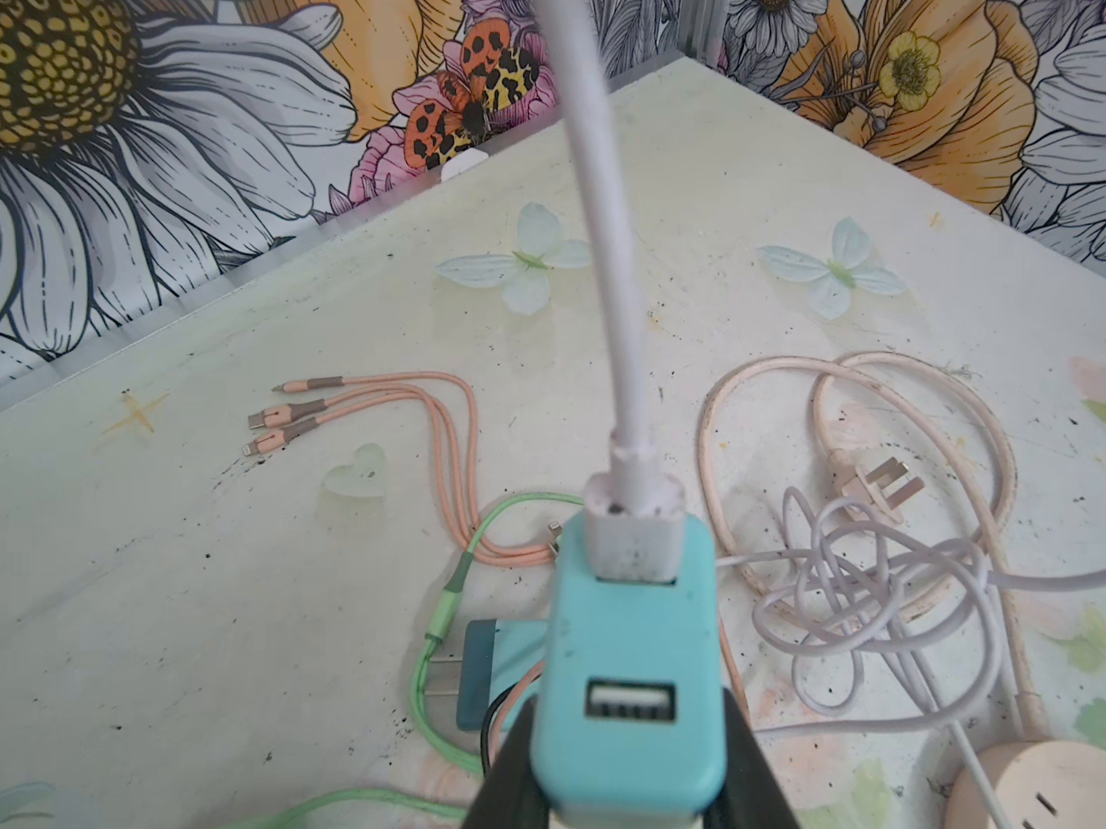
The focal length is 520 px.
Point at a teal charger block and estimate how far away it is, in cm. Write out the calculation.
Location: (627, 730)
Edge pixels: (543, 674), (720, 677)
Size in pixels = √((720 - 543)² + (677 - 674)²) = 177 px
Physical size ≈ 2.5 cm
Distance = focal length × physical size / size in pixels = 520 × 2.5 / 177 = 7.3 cm
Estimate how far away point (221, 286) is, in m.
0.369
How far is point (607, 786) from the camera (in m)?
0.067
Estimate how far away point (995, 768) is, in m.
0.217
